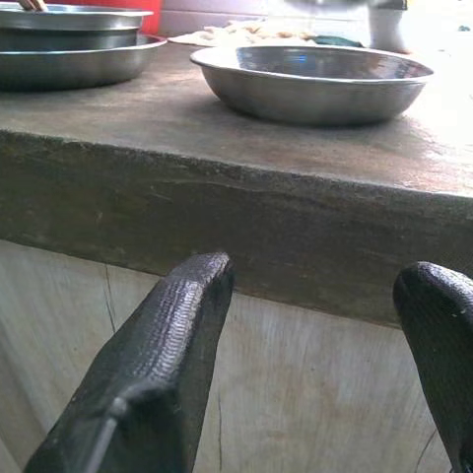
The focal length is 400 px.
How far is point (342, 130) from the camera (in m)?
0.238
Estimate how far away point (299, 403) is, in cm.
30.1
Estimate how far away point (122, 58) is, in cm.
30.8
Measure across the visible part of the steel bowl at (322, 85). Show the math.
True size ~ 13.0 cm
Edge pixels: (209, 85), (424, 85)
Size in pixels = 424 - 209 = 215 px
